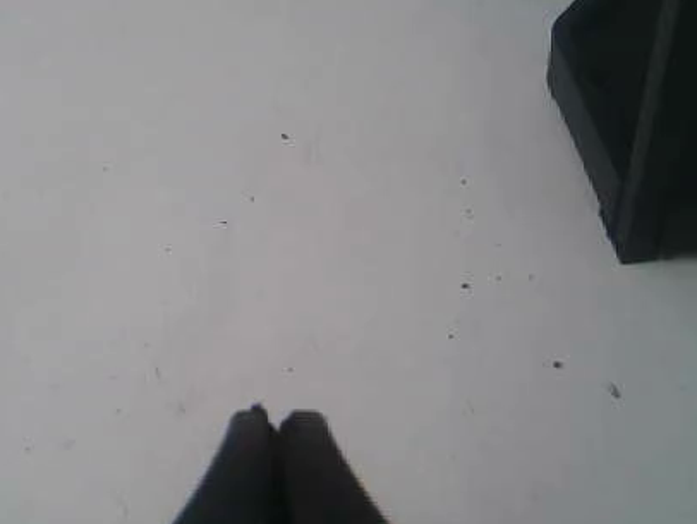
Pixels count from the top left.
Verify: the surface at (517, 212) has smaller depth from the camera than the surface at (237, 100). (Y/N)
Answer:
Y.
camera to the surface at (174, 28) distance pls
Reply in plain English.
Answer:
It's about 41.4 cm away.
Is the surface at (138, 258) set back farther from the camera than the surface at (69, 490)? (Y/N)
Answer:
Y.
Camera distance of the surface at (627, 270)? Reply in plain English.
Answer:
29.5 cm, roughly.
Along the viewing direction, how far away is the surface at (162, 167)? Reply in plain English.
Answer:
34.9 cm from the camera.
